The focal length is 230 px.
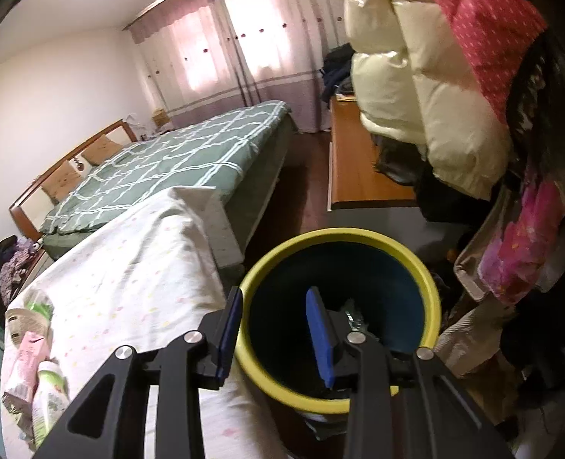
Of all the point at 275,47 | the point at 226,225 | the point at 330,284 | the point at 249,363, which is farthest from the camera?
the point at 275,47

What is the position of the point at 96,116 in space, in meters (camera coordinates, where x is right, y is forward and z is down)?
(-2.272, 1.906, -1.432)

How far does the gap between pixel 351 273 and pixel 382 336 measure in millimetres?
123

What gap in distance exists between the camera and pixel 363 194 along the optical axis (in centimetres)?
57.9

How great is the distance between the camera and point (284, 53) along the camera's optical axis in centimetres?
213.8

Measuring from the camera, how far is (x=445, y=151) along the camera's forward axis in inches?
7.17

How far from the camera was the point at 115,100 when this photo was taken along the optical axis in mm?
2140

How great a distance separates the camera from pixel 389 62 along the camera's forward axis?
19.5cm

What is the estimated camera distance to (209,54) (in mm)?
2231

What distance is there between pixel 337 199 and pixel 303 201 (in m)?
1.140

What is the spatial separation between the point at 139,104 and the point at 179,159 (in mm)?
2410

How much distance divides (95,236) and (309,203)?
1473mm

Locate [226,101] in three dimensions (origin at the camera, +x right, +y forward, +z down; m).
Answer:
(-0.716, 2.628, -1.675)

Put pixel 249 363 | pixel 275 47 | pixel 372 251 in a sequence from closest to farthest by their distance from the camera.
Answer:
pixel 249 363 < pixel 372 251 < pixel 275 47

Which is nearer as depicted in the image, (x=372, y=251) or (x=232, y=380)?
(x=232, y=380)

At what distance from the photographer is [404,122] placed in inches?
9.29

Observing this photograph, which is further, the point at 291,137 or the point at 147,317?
the point at 291,137

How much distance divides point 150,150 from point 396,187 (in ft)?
6.913

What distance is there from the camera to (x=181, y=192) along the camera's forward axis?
1.342ft

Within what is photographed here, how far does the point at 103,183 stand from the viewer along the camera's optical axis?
1.555 meters

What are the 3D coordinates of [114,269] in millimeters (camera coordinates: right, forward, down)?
(-256, 284, 59)

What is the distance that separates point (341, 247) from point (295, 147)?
242.4 cm

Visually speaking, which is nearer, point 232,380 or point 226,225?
point 232,380
